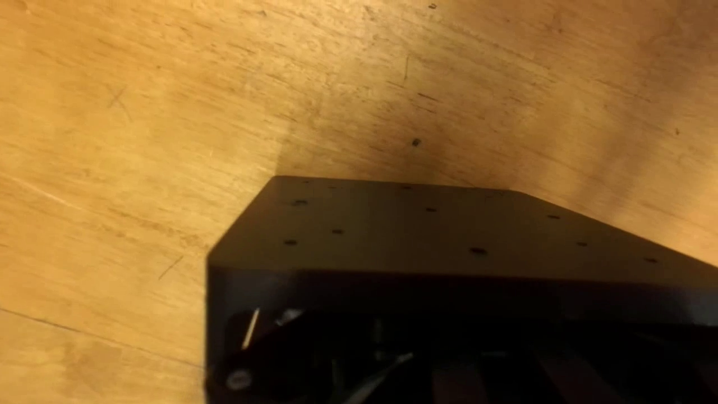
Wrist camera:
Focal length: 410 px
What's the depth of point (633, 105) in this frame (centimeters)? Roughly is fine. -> 23
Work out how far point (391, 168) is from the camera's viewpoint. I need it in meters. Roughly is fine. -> 0.22
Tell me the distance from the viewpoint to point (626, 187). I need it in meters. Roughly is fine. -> 0.24
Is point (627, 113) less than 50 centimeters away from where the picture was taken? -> Yep.
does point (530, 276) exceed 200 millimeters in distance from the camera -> Nope.
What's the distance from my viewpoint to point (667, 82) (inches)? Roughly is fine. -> 9
